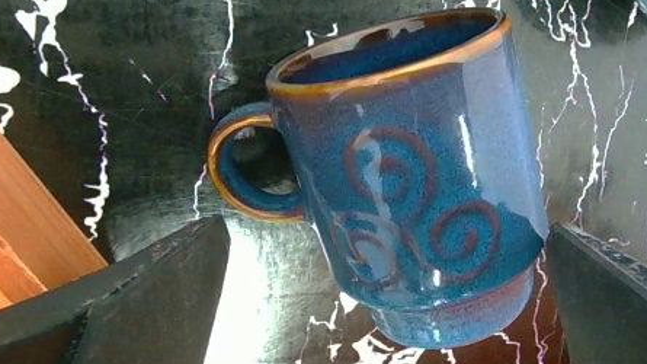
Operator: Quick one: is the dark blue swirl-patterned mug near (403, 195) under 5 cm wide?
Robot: no
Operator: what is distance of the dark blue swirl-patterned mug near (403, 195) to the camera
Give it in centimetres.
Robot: 12.5 cm
